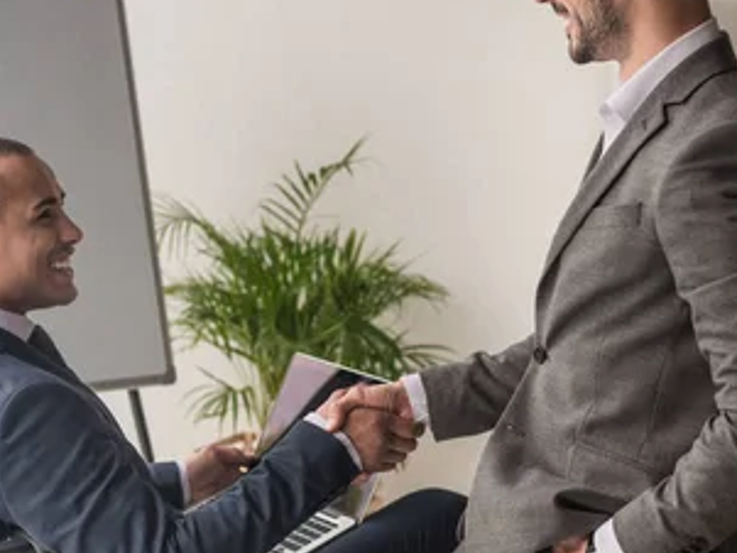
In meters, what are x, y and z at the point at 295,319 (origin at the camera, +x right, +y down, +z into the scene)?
(-0.19, 0.11, 5.10)

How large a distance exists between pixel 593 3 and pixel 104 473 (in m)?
0.84

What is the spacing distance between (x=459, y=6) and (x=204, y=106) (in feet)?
2.49

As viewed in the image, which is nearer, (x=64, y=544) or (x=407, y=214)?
(x=64, y=544)

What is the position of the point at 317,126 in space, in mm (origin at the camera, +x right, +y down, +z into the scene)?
(-143, -418, 5399)

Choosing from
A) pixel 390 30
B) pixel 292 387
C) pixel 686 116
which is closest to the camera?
pixel 686 116

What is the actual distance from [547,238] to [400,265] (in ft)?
1.38

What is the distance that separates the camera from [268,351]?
5080mm

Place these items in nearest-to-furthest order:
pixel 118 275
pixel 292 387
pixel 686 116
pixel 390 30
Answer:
pixel 686 116, pixel 292 387, pixel 118 275, pixel 390 30

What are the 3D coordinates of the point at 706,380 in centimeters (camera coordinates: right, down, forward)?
(38, 12, 216)

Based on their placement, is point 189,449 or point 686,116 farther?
point 189,449

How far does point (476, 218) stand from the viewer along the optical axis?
17.7ft

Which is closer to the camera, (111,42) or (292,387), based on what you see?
(292,387)

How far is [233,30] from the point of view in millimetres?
5373

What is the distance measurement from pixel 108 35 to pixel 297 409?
5.97 ft

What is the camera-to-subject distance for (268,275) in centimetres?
506

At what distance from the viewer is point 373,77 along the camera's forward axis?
17.6 feet

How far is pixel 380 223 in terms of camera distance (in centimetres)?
543

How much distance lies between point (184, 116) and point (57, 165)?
114 cm

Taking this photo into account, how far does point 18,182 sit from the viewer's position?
8.75 ft

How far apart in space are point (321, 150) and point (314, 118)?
0.30 ft

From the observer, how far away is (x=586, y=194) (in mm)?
2192

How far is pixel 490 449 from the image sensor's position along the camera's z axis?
2.31 meters
